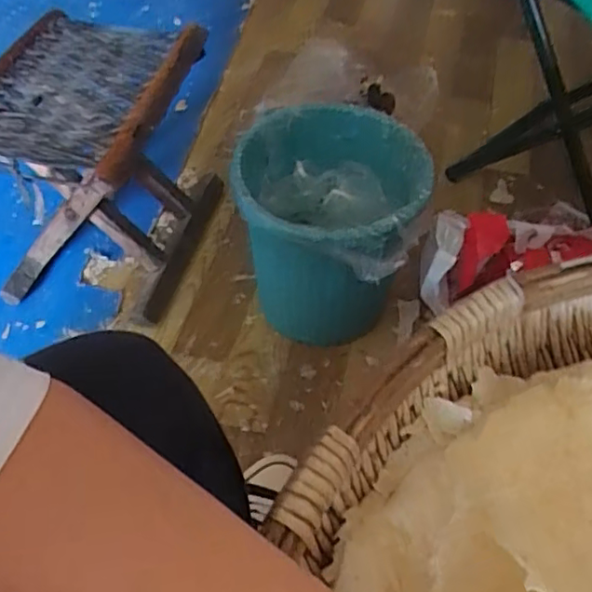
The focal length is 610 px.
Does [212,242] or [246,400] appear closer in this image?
[246,400]

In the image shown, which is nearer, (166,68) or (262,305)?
(166,68)

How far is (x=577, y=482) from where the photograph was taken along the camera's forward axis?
1.350 feet

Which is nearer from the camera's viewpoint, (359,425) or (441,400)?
(359,425)

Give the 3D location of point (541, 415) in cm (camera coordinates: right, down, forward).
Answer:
(16.6, 8.1, 41.0)

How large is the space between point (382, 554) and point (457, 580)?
0.048m

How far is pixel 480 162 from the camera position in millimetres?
1125

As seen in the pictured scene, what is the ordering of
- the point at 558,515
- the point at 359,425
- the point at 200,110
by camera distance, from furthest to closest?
the point at 200,110 > the point at 558,515 > the point at 359,425

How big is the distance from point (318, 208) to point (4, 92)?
1.520 ft

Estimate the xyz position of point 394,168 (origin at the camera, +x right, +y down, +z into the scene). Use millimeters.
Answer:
(138, -178, 849)

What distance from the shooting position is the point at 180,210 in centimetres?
109.0

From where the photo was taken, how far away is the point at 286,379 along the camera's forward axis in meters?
0.927

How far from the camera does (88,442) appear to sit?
0.251m

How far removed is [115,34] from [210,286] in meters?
0.419

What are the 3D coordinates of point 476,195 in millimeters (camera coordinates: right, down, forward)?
(339, -190, 1139)

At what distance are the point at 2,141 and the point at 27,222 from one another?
343mm

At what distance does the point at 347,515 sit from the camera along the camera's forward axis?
1.325 ft

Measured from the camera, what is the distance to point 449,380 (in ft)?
1.529

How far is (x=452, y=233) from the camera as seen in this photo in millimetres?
799

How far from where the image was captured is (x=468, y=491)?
394 millimetres

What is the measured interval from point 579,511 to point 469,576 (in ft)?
0.320

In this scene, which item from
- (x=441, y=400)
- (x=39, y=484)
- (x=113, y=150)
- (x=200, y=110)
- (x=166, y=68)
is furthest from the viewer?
(x=200, y=110)

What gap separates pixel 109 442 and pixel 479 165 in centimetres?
101.4
